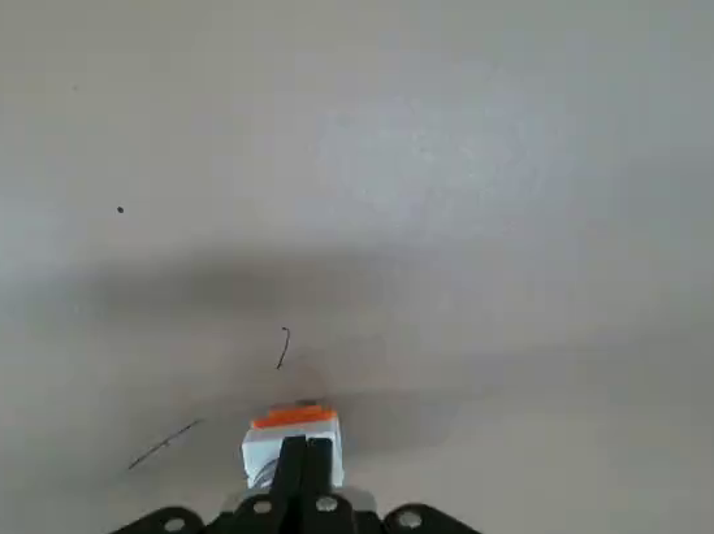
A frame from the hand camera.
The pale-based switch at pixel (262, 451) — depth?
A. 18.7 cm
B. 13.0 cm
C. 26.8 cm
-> A
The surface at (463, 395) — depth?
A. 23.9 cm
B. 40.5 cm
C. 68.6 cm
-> A
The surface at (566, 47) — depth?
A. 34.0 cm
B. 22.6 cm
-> B
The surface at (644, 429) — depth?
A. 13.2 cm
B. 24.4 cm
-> B
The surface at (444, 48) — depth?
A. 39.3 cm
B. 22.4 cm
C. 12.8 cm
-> B
